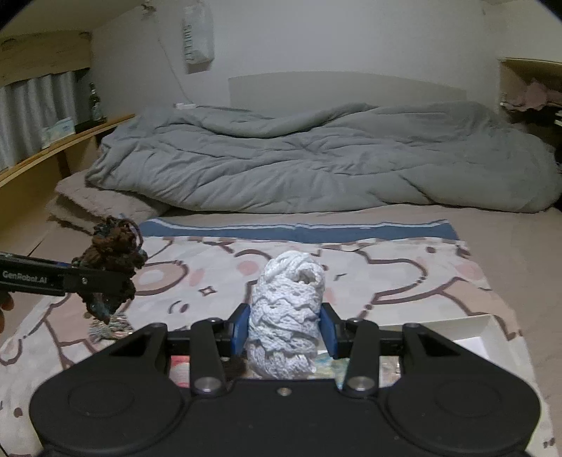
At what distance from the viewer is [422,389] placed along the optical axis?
4.8cm

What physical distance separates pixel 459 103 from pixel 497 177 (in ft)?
1.30

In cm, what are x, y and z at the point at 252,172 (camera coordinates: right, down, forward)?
(-10.1, -21.5, 75.3)

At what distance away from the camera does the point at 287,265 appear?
14.4 cm

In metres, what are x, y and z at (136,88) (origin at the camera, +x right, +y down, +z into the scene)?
(-0.796, -0.830, 1.041)

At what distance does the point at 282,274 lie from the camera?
141 millimetres

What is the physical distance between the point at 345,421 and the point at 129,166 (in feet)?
2.81

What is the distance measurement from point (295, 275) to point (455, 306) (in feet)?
1.26

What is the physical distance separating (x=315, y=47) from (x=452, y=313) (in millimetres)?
1143

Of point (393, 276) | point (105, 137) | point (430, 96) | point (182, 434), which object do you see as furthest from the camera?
point (430, 96)

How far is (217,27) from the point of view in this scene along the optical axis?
2.857ft

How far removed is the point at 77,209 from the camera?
68.9 cm

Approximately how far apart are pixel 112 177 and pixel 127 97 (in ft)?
2.58

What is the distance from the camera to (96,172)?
0.63 m

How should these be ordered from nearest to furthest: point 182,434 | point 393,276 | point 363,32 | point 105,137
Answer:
point 182,434
point 393,276
point 105,137
point 363,32

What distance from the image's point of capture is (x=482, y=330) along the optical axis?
313 millimetres

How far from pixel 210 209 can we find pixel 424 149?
738 mm

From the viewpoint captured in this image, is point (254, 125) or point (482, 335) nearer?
point (482, 335)

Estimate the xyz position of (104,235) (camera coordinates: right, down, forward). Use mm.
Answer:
(-148, -8, 176)

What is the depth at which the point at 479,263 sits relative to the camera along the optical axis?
0.48m

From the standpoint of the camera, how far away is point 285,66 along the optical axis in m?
0.98
